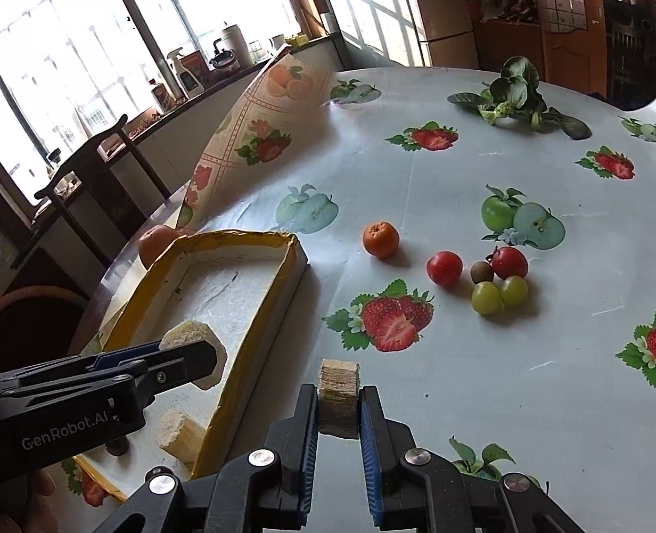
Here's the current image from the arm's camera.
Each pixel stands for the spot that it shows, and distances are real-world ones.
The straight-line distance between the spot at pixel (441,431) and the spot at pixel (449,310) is 4 inches.
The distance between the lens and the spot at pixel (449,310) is 10 inches.
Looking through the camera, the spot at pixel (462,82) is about 18 inches away.
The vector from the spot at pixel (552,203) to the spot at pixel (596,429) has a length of 9 inches.
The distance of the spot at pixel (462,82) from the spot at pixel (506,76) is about 3 inches.
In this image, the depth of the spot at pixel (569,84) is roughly 58 inches.
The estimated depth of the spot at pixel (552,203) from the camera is 11 inches.
